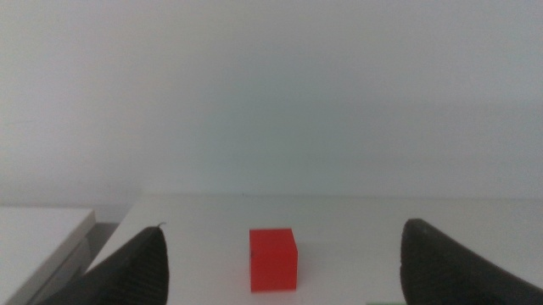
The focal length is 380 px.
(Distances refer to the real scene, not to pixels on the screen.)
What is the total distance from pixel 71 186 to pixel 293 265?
0.435m

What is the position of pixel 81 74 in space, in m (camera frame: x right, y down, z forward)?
(-0.290, -0.121, 0.593)

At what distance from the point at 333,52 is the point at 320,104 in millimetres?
84

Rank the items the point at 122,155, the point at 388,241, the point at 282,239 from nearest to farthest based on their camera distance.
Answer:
the point at 282,239 → the point at 388,241 → the point at 122,155

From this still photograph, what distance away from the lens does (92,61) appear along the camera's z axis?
58.7 centimetres

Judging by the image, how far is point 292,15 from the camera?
572 mm

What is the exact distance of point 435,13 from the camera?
58.2 cm

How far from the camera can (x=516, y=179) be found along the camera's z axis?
67.6cm

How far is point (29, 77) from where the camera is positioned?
23.30 inches

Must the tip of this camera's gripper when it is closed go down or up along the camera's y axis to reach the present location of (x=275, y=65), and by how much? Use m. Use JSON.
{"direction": "up", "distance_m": 0.166}

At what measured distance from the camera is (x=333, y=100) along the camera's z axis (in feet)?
2.031

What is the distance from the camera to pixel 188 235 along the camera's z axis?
538mm

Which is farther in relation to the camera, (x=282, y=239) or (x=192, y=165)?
(x=192, y=165)

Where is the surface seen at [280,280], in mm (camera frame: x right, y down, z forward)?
(10, 144, 432)

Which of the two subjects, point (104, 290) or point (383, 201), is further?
point (383, 201)

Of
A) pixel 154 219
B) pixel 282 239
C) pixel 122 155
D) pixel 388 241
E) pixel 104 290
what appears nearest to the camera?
pixel 104 290

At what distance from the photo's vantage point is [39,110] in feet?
2.003

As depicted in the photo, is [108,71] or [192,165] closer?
[108,71]

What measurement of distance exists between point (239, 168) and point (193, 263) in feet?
0.691

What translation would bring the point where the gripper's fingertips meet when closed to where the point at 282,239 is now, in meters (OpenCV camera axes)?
(0.009, 0.070, 0.326)

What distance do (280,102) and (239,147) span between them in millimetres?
101

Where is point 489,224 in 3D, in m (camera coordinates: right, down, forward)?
(0.335, 0.111, 0.594)

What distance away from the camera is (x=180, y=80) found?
0.599 meters

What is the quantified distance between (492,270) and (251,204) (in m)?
0.560

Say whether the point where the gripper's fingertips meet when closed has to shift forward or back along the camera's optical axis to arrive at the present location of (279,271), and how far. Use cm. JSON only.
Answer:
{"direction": "forward", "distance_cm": 30.9}

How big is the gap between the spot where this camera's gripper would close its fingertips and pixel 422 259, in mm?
40

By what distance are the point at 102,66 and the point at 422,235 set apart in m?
0.591
